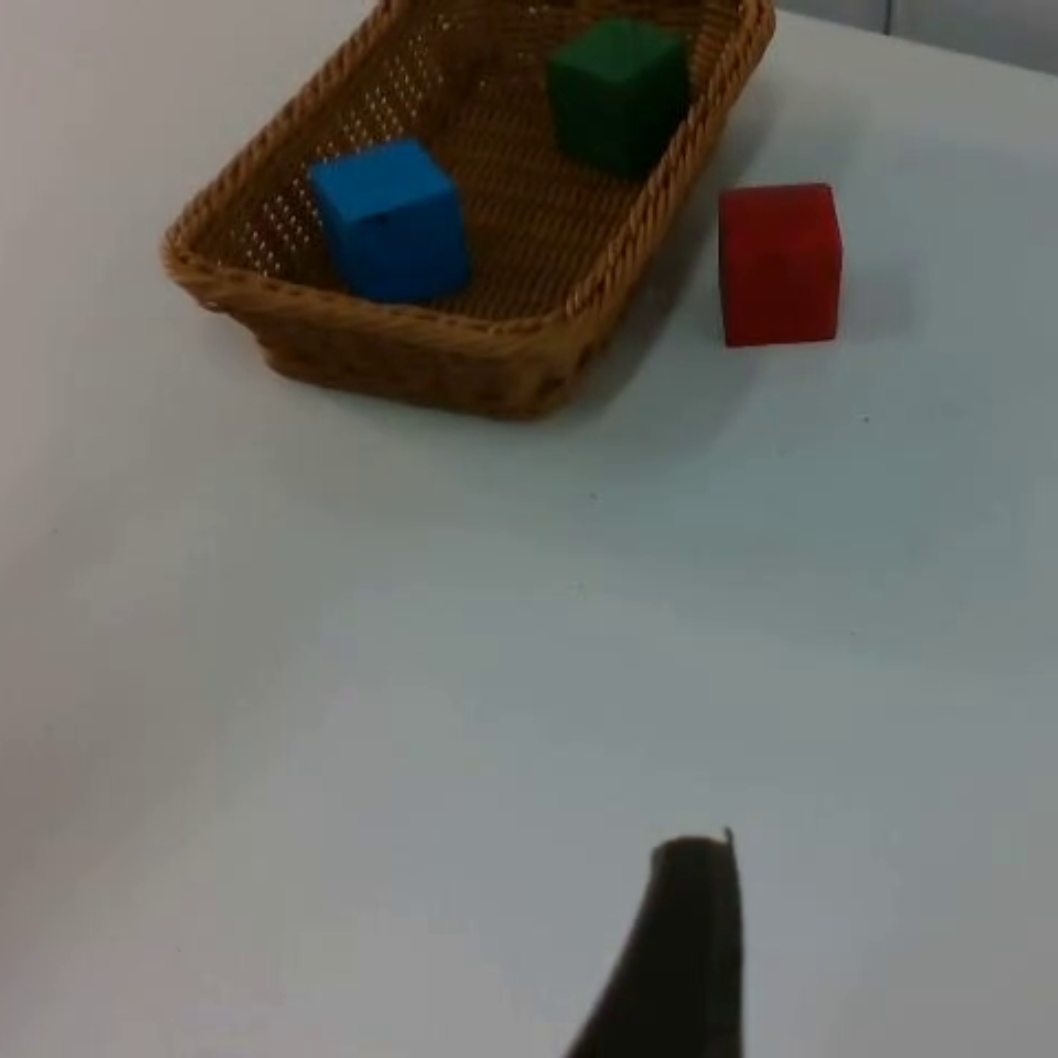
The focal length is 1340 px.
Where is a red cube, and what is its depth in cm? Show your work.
Pixel: (776, 263)
Opposite edges: (776, 185), (786, 341)
Size in pixels = √((786 − 776)² + (341 − 185)²) = 156 px
Physical size ≈ 6.6 cm
Distance from the camera = focal length × physical size / size in pixels = 1340 × 6.6 / 156 = 56.7 cm
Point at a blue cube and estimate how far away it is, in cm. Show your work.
Pixel: (391, 217)
Opposite edges: (326, 245), (460, 206)
Size in pixels = √((460 − 326)² + (245 − 206)²) = 140 px
Physical size ≈ 6.3 cm
Distance from the camera = focal length × physical size / size in pixels = 1340 × 6.3 / 140 = 60.3 cm
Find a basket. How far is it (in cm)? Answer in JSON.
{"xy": [400, 364], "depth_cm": 54.8}
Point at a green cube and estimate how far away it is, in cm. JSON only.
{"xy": [620, 93], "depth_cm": 62.5}
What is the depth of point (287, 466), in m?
0.559
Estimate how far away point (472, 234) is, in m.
0.639
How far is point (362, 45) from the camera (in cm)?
65.7
